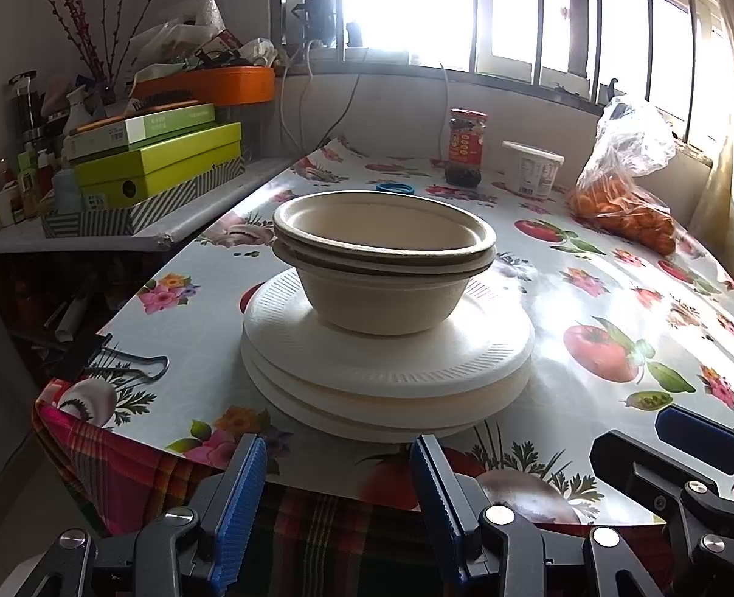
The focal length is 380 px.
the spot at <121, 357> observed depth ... 21cm
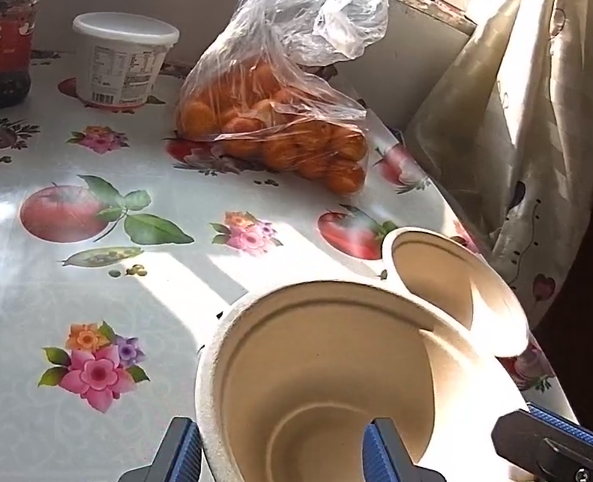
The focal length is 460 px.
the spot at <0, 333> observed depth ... 21cm
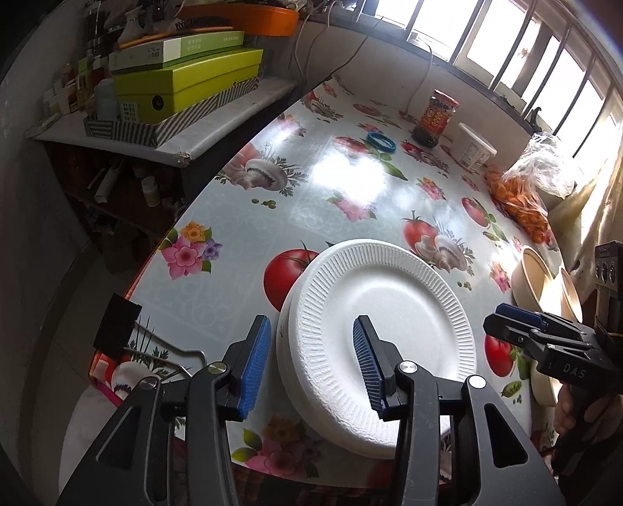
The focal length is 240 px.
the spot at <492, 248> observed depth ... 31cm
